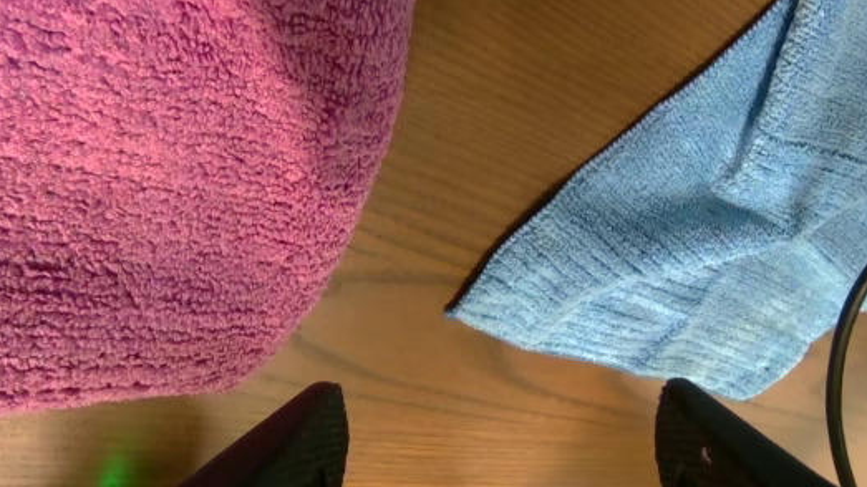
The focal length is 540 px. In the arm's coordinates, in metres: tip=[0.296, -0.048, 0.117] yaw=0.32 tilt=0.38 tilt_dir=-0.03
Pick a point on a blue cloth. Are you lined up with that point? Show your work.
Blue cloth: at (677, 272)
Going straight down, the gripper lands at: (364, 126)
Error right in the image ≈ 0.158 m
Error up in the image ≈ -0.109 m
Image right, in the arm's axes = (cos(yaw), sin(yaw)) = (cos(0.32), sin(0.32)) = (0.949, 0.315)
Image up, in the arm's axes = (-sin(yaw), cos(yaw)) = (-0.315, 0.949)
Move = error right · image right + error up · image up = 0.158 · (0.949, 0.315) + (-0.109) · (-0.315, 0.949) = (0.184, -0.054) m
New position = tip + move = (0.296, -0.048) + (0.184, -0.054) = (0.480, -0.102) m
Distance to move = √(0.184² + (-0.054)²) = 0.192 m
Lined up (within 0.02 m)? 0.192 ≥ 0.02, so no
